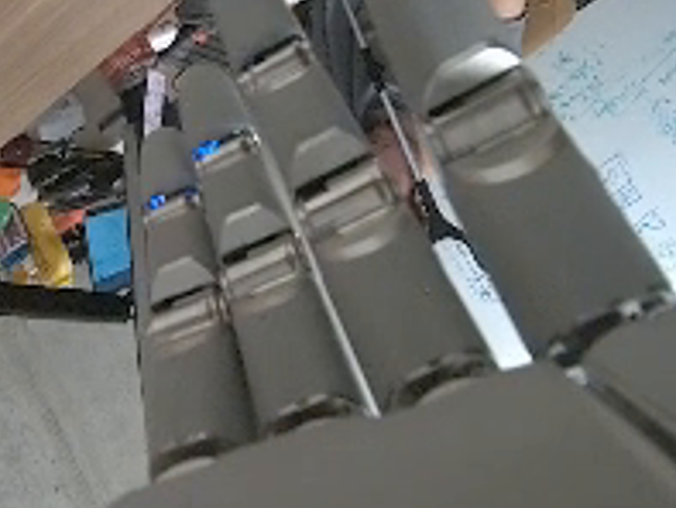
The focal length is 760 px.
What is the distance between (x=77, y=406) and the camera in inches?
80.14

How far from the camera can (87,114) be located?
4.052ft

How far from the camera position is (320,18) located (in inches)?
61.51

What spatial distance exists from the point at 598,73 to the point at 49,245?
1.395 meters

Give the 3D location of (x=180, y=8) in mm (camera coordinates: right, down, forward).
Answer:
(-226, -320, 1046)

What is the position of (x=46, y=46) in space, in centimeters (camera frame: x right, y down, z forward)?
(-23.9, -15.8, 58.4)

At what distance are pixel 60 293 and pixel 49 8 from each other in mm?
675

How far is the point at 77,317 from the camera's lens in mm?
1144

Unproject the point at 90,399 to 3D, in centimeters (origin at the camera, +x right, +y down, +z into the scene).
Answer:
(-71.8, 39.0, 211.3)

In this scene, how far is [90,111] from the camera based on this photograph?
1233 millimetres

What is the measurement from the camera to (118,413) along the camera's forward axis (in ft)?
7.294

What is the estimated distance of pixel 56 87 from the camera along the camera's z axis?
0.672 m

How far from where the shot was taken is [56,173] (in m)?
1.335

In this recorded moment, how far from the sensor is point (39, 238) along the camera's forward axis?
147.9 centimetres
